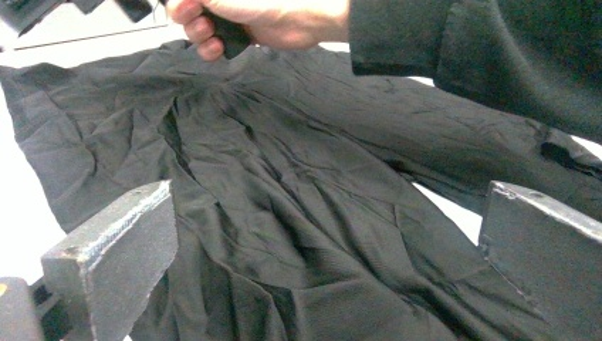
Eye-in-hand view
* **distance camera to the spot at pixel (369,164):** 23 cm.
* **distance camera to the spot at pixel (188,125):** 25 cm.
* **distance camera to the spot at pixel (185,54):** 36 cm.
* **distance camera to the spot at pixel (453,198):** 23 cm.
